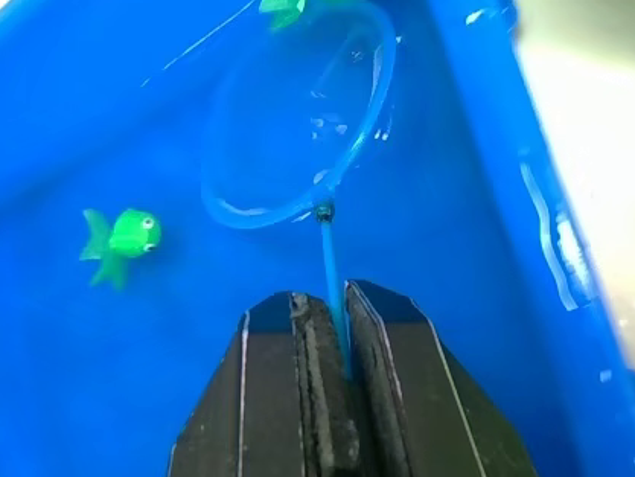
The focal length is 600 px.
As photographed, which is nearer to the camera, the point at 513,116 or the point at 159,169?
the point at 513,116

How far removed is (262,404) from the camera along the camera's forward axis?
0.210ft

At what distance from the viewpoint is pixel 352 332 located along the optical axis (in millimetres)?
83

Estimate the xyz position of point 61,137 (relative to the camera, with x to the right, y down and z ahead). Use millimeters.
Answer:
(-95, -37, 219)

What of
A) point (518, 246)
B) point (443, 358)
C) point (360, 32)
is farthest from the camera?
point (360, 32)

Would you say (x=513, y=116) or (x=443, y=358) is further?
(x=513, y=116)

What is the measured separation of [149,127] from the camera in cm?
21.0

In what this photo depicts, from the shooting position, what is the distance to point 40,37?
0.174m

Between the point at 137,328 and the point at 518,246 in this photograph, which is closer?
the point at 518,246

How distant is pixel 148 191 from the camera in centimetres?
20.9

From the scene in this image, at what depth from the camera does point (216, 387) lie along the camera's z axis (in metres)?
0.068

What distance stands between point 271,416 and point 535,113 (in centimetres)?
6.6

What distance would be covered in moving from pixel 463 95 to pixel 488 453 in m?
0.065

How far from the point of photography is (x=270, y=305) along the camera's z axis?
8.3 cm

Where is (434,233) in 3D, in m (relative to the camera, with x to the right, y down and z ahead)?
(0.028, -0.001, 0.141)

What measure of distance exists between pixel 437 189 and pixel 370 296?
0.067 metres

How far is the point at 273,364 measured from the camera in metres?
0.069

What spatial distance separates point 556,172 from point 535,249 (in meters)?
0.012

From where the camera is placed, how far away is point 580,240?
0.091 m

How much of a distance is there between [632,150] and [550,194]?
0.209ft

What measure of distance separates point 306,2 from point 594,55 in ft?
0.251

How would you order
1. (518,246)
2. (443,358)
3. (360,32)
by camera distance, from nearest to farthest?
(443,358) < (518,246) < (360,32)

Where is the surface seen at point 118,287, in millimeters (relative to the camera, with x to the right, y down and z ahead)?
(-72, 18, 213)
